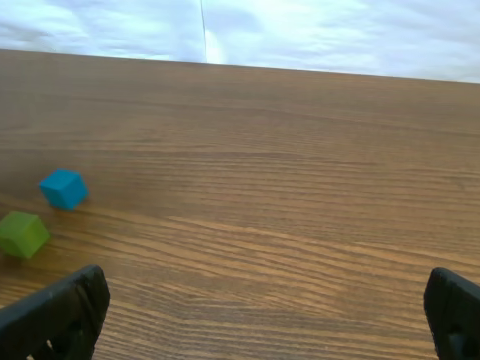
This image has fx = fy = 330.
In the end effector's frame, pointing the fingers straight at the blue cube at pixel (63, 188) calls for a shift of 19.0 cm left and 7.4 cm down.
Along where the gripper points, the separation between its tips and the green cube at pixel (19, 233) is 13.3 cm.
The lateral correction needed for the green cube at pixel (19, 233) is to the left.
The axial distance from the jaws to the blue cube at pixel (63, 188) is 18.8 cm.
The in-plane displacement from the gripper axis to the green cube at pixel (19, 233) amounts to 19.8 cm left and 8.5 cm down.
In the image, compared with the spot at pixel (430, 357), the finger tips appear higher.
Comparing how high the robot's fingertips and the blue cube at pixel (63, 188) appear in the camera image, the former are lower.
